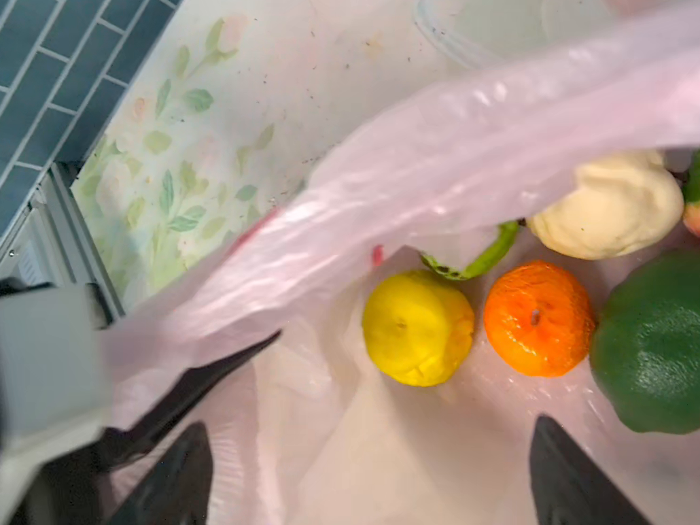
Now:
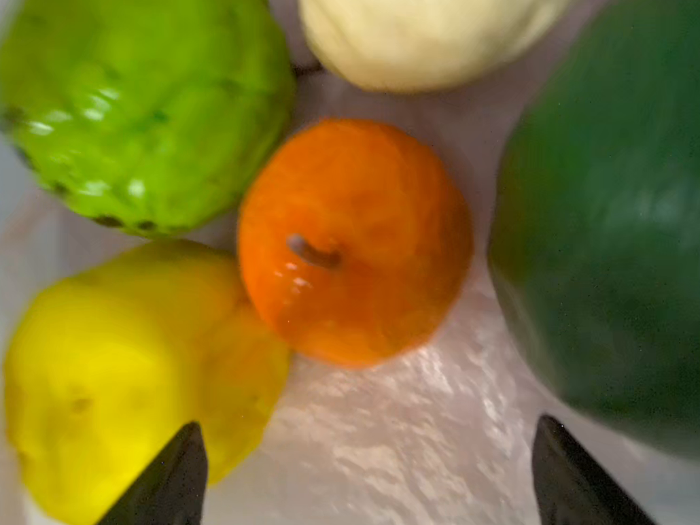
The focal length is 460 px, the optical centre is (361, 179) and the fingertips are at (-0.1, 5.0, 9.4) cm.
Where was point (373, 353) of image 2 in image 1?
[536, 368]
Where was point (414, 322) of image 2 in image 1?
[560, 361]
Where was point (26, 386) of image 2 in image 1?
[380, 311]
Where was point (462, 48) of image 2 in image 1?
[595, 250]
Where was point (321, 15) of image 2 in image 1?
[543, 227]
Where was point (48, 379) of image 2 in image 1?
[390, 312]
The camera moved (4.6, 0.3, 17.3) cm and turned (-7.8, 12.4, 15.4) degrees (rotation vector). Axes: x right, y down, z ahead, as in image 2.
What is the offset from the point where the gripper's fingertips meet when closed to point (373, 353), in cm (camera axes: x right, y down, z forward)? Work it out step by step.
In image 1: (536, 368)
Lens distortion: small, but non-square pixels can throw off triangulation
Depth ≈ 10.2 cm
Right of the camera ≈ 0.3 cm
Down from the camera ≈ 3.6 cm
From the fingertips = (right, down, depth) - fingertips = (0.3, 3.6, 10.2) - (-0.1, 5.0, 9.4) = (0.4, -1.4, 0.8) cm
Between the fingers? maybe
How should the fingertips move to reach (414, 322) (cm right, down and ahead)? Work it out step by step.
In image 1: (560, 361)
Lens distortion: small, but non-square pixels can throw off triangulation
Depth ≈ 10.1 cm
Right of the camera ≈ 1.2 cm
Down from the camera ≈ 2.9 cm
From the fingertips = (right, down, depth) - fingertips = (1.2, 2.9, 10.1) - (-0.1, 5.0, 9.4) = (1.3, -2.1, 0.7) cm
Between the fingers? no
